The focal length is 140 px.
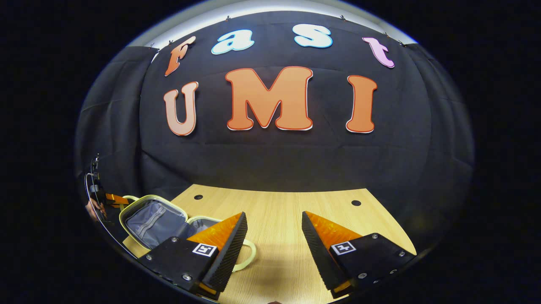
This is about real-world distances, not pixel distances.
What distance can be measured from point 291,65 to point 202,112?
18.30 inches

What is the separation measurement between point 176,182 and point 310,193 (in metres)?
0.863

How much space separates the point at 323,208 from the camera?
559mm

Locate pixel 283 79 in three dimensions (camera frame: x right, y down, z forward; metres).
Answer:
(0.042, -0.347, 0.460)

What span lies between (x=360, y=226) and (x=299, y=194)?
1.242 ft

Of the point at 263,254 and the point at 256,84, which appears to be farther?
the point at 256,84

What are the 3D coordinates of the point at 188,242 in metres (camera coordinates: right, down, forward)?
(-0.064, 0.075, 0.067)

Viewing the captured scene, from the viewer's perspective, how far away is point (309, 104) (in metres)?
0.493

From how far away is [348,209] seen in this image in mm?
521

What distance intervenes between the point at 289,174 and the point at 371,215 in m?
0.476

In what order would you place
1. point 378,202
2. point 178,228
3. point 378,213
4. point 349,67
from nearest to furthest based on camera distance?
point 178,228 < point 349,67 < point 378,213 < point 378,202

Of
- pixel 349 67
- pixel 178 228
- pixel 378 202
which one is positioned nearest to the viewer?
pixel 178 228

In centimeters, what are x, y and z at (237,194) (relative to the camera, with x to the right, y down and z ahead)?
(-19.3, 23.8, 68.6)

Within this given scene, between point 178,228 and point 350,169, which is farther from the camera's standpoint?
point 350,169

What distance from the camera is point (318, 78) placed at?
1.451ft

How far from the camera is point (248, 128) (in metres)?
0.560

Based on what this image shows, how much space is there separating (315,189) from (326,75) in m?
0.618

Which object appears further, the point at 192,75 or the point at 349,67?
the point at 192,75

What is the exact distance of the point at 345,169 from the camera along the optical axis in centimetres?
59.9

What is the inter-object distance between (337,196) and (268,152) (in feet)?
1.487

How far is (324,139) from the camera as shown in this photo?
0.546 meters

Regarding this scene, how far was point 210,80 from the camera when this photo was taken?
1.607 ft

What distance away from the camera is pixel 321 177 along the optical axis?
633mm
